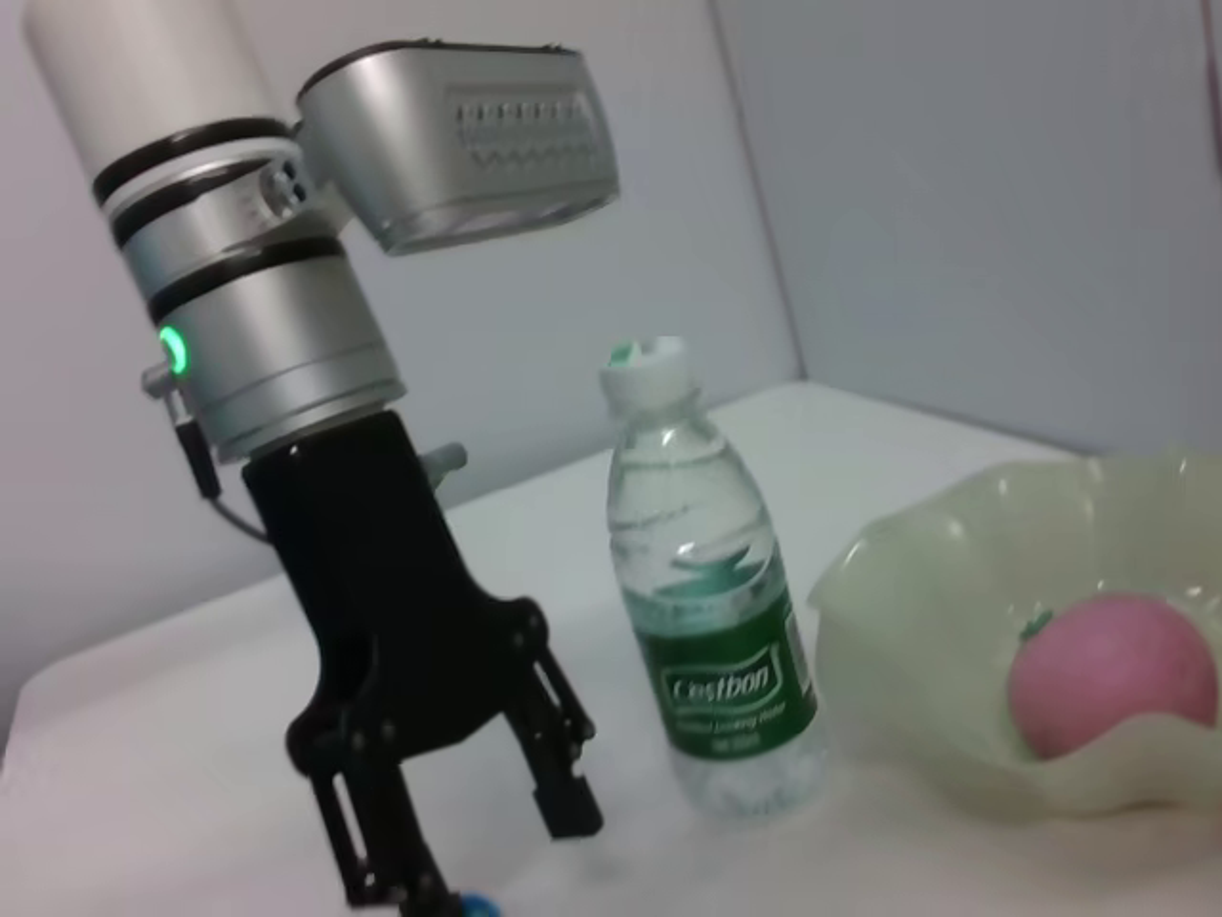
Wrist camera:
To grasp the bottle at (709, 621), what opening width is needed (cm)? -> 5.7 cm.
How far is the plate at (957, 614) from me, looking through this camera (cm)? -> 48.0 cm.
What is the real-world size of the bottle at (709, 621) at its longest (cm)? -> 17.5 cm.
